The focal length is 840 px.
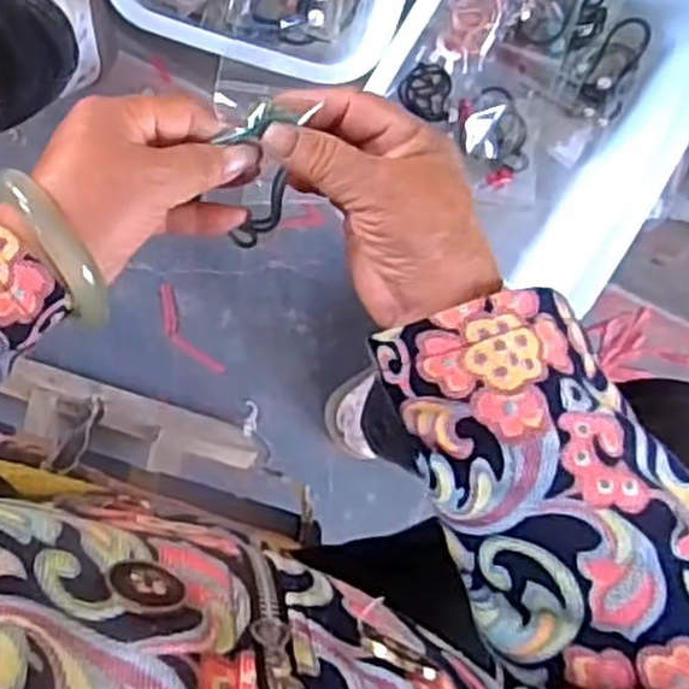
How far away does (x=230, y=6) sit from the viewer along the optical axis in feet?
1.837

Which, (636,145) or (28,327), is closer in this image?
(28,327)

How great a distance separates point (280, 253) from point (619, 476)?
1.726 feet

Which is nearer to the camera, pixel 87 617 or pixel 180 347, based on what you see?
pixel 87 617

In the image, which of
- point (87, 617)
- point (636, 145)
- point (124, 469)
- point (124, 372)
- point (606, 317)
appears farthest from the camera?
point (606, 317)

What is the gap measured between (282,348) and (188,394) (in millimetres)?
104

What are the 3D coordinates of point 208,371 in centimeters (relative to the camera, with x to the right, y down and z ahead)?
(-13.4, 2.5, 83.0)

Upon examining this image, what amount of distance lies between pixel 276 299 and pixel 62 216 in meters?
0.545

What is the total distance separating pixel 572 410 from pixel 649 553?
56 mm

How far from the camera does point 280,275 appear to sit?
0.848 m

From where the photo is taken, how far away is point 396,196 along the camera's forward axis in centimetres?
35.3

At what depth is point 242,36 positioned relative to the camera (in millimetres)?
583

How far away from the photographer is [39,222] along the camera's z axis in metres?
0.306

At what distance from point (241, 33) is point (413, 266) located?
310 millimetres

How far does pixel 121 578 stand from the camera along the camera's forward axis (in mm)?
252

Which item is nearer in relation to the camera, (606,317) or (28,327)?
(28,327)

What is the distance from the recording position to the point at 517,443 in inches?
14.20

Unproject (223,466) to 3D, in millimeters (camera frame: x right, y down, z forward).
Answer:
(-121, 115, 841)

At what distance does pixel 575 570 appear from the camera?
364mm

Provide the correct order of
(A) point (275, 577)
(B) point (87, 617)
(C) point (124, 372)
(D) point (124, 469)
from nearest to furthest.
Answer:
(B) point (87, 617) → (A) point (275, 577) → (D) point (124, 469) → (C) point (124, 372)

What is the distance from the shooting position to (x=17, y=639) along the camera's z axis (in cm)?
22.3

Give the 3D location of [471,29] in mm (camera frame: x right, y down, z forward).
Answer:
(96, -238, 634)

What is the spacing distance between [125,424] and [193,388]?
7.6 centimetres
